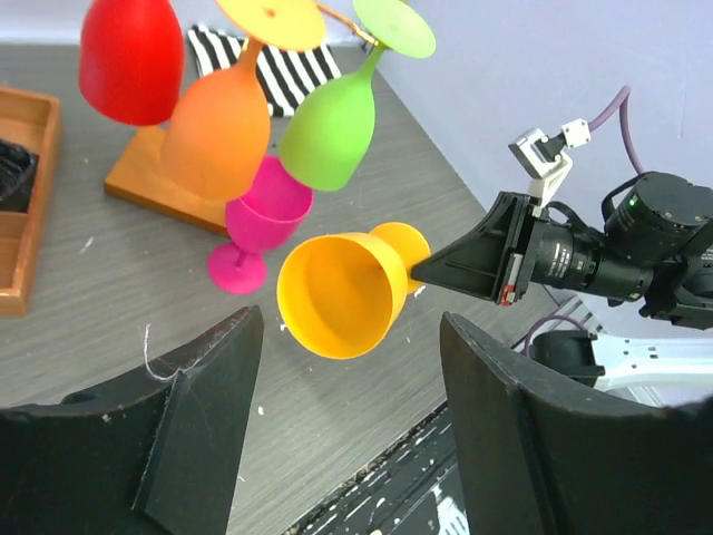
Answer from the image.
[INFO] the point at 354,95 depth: 15.1 inches
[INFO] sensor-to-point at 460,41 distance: 33.8 inches
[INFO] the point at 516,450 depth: 3.1 inches
